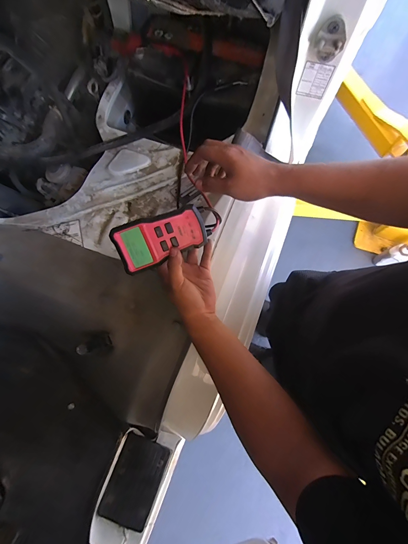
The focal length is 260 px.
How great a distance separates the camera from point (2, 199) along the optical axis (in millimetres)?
637

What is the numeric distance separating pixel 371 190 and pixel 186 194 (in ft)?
1.163

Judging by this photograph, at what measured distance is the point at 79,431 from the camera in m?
0.638

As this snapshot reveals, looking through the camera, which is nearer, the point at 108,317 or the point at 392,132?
the point at 108,317

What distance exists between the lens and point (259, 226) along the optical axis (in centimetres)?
54.6

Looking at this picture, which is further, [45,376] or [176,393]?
[45,376]

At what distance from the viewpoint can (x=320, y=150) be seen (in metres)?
1.627

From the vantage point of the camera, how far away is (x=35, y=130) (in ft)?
2.302

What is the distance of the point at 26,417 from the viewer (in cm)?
63.6

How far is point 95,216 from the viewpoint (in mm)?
556

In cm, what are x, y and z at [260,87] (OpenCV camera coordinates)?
(12.2, -39.7, 56.4)

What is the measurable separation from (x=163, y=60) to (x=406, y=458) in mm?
752

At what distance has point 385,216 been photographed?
36.6cm

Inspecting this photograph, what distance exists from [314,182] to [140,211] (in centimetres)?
35.7

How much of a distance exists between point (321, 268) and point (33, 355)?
135.0cm

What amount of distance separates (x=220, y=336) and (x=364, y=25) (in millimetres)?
522

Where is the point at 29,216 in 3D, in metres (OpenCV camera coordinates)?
(-0.365, -0.117, 0.552)

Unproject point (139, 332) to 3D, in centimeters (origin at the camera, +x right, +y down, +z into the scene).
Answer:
(-12.2, 11.3, 49.4)

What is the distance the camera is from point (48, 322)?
615 millimetres

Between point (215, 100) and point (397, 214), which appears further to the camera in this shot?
point (215, 100)

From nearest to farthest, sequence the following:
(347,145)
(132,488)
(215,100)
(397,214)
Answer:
(397,214)
(215,100)
(132,488)
(347,145)

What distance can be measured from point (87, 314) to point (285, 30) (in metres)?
0.593

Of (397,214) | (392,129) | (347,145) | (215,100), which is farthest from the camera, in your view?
(347,145)
